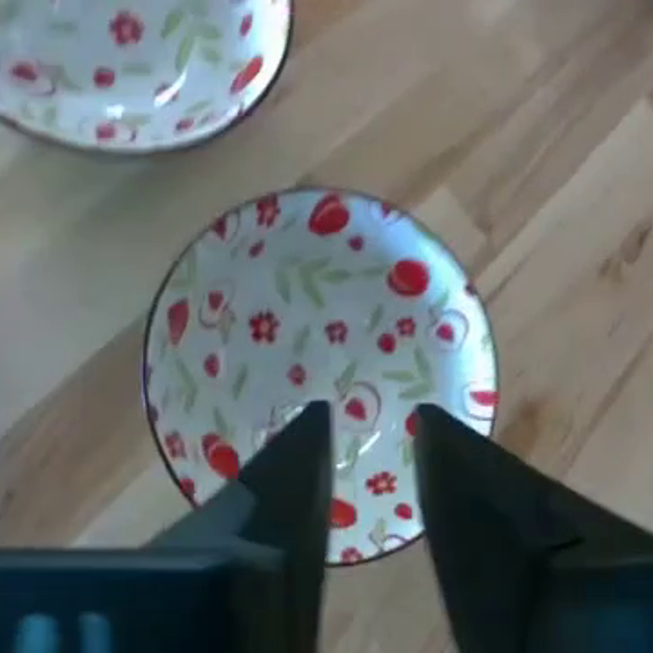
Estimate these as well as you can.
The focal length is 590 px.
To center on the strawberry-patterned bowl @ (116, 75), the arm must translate left.
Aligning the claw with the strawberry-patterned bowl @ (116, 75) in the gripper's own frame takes 9.3 centimeters left and 7.2 centimeters up.
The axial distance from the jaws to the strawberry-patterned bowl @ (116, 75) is 15.1 centimeters.
